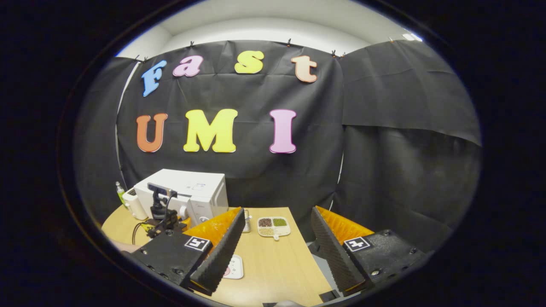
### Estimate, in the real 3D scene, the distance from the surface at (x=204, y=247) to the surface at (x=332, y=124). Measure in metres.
0.945

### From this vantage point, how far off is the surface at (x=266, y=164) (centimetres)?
84.9

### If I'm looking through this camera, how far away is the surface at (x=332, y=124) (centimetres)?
83.7

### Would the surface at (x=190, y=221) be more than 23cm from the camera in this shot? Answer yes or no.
yes

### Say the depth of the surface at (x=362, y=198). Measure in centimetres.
67.8

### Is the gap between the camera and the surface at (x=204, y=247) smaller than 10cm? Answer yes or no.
yes

